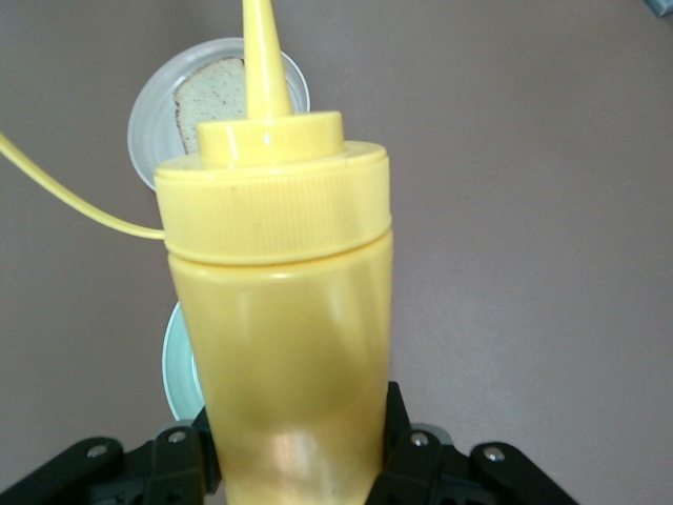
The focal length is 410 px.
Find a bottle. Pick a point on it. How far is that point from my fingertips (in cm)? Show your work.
Where the fingertips would meet: pixel (312, 402), depth ≈ 16.4 cm
Bottle: pixel (277, 213), depth ≈ 7.9 cm
Ahead = object depth − fingertip depth = 7.9 − 16.4 = -8.5 cm
Right of the fingertips ≈ -0.1 cm
Down from the fingertips ≈ -6.8 cm
Straight-line distance = √(ahead² + right² + down²) = √((-8.5)² + (-0.1)² + (-6.8)²) = 10.9 cm
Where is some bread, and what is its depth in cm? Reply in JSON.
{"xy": [211, 95], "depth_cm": 43.9}
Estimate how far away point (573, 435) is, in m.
0.318
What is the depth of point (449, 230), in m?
0.378
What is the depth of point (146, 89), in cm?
44.5
